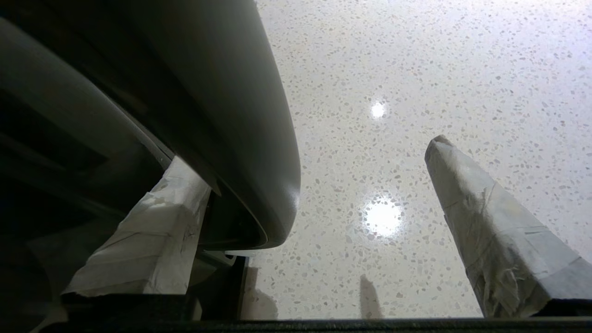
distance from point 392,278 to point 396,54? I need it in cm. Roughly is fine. Just about 21 centimeters.
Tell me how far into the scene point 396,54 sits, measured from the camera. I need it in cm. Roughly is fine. Estimated at 29 centimeters.
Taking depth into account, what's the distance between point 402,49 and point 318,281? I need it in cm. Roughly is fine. They're about 23 centimeters apart.
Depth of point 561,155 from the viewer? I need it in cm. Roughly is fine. 23 centimeters, roughly.
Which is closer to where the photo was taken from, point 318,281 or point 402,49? Point 318,281.
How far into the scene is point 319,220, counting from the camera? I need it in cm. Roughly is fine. It's about 22 centimeters away.
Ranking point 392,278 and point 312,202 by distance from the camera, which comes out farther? The more distant is point 312,202.
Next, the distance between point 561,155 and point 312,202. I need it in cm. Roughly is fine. They're about 20 centimeters apart.
